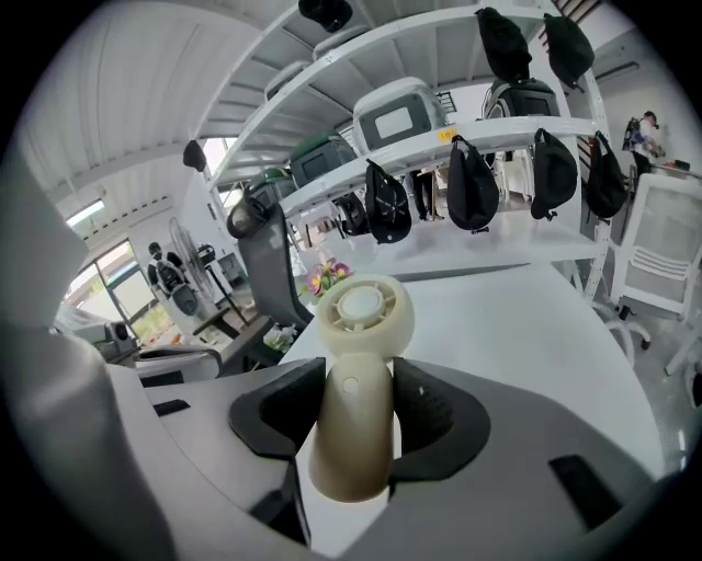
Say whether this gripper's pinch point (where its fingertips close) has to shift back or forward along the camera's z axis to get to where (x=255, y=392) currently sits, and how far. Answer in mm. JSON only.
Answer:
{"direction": "back", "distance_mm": 49}

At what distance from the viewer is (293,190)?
828 millimetres

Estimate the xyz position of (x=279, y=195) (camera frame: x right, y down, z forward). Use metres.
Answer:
(-0.430, -0.461, 0.802)

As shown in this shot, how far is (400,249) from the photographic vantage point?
754 mm

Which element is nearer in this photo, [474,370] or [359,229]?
[474,370]

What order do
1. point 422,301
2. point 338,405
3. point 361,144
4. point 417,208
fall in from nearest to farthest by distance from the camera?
point 338,405
point 422,301
point 361,144
point 417,208

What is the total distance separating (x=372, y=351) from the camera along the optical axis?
4.07 inches

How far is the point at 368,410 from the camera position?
81mm

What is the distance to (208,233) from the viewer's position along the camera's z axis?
10.134 feet

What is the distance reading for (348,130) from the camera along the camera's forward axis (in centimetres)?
90.7

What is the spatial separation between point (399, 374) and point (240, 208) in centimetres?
86.8

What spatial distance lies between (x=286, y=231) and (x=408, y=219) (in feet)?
1.43

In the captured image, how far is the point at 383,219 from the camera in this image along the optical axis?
0.52 metres

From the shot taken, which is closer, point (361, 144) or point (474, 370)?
point (474, 370)

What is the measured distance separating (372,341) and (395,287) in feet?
0.13

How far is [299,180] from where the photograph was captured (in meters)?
0.70

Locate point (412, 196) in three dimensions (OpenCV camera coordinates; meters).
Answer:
(0.826, -1.244, 2.266)

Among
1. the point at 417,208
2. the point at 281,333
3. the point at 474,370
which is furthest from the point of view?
the point at 417,208

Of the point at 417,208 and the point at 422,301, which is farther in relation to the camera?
the point at 417,208

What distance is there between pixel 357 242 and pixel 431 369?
109.1cm

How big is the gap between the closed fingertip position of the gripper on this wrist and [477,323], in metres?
0.27

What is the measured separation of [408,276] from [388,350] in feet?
1.57

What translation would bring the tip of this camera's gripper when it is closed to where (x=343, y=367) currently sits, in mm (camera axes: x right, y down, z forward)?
(-2, 2, -10)

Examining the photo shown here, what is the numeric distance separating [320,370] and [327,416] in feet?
0.09

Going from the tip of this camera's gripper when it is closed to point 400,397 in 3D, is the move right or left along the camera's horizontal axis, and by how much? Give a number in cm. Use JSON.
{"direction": "right", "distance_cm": 3.4}

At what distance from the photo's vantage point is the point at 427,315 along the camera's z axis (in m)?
0.32

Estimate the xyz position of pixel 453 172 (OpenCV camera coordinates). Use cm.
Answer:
(25.6, -28.7, 36.2)
